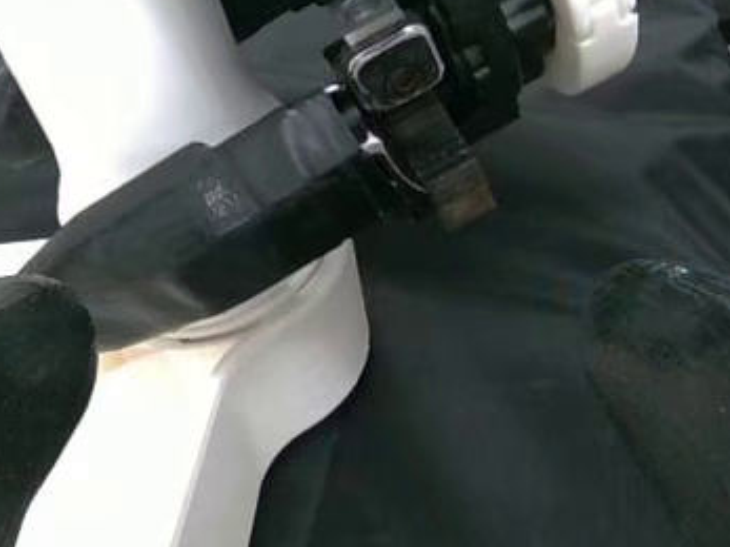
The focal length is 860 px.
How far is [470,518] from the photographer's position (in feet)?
0.514

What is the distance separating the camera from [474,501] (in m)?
0.159

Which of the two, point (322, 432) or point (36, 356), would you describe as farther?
point (322, 432)

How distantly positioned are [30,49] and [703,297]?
96 millimetres

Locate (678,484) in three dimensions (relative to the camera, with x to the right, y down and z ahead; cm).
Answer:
(2.9, 2.0, 8.5)

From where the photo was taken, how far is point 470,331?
0.187 metres

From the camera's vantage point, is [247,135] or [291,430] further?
[291,430]

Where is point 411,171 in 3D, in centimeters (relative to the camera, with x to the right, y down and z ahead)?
(0.6, -1.4, 12.1)

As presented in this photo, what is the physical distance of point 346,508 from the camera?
0.536ft

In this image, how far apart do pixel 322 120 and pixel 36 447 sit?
2.25 inches

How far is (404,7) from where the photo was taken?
12.0 cm

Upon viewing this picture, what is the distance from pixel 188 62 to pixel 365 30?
28mm

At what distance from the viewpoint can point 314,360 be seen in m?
0.163

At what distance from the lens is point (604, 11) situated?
11.7cm

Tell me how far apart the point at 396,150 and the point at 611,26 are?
0.033 meters

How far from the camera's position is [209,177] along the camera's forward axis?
118 mm

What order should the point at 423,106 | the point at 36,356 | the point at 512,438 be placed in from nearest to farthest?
the point at 36,356 → the point at 423,106 → the point at 512,438

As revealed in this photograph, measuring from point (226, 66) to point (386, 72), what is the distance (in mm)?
30

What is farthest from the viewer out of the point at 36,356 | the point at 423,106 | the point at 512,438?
the point at 512,438

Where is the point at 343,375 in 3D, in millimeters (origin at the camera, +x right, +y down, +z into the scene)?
(-5, 20, 174)

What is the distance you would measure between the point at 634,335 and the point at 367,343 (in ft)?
0.309

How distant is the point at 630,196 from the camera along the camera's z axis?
0.205 m

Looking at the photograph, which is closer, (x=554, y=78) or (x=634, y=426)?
(x=634, y=426)
